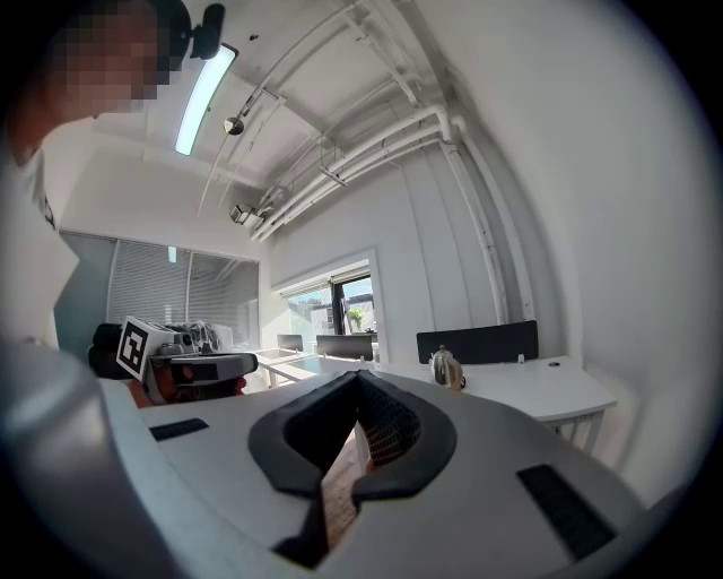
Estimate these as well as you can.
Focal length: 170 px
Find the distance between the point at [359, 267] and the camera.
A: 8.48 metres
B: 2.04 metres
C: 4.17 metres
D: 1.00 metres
B: 2.04 metres
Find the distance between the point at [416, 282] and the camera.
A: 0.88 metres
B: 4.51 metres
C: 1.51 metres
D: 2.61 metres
C: 1.51 metres
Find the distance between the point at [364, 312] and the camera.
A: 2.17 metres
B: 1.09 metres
A: 2.17 metres
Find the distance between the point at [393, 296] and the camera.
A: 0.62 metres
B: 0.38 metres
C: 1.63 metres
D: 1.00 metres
C: 1.63 metres
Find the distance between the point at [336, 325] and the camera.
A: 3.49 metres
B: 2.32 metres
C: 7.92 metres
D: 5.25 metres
B: 2.32 metres
